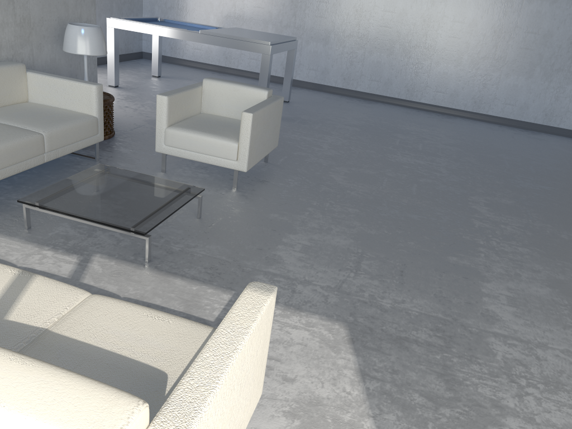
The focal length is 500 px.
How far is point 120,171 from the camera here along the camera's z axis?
128 inches

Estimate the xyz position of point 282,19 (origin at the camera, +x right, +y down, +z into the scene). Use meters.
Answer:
(-0.06, -3.04, 7.72)

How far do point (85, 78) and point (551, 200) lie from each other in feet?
13.9

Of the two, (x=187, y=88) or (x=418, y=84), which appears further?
(x=418, y=84)

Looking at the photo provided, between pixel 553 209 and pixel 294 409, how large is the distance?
3.42m

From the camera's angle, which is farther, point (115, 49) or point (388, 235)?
point (115, 49)

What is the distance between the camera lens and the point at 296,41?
21.4 ft

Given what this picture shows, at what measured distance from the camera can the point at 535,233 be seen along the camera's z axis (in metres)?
3.71

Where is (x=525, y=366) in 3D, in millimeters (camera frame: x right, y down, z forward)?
(1091, 692, 2254)

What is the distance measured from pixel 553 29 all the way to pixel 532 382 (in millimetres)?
6221

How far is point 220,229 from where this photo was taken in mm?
3097

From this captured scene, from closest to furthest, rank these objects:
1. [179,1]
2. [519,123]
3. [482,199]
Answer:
[482,199] < [519,123] < [179,1]

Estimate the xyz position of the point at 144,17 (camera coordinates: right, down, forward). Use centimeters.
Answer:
(-187, -261, 655)

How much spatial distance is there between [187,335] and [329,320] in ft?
3.18

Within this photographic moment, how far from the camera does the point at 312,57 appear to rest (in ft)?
25.6

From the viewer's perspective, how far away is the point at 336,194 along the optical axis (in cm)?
390

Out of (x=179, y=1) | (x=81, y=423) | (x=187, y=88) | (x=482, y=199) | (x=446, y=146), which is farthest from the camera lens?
(x=179, y=1)

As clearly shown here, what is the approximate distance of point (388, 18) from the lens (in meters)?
7.30

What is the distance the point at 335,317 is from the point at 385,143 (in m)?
3.50

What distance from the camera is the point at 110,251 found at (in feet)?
8.81

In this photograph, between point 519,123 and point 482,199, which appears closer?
point 482,199

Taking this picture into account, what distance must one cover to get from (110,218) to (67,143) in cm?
112

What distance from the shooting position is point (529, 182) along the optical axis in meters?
4.90
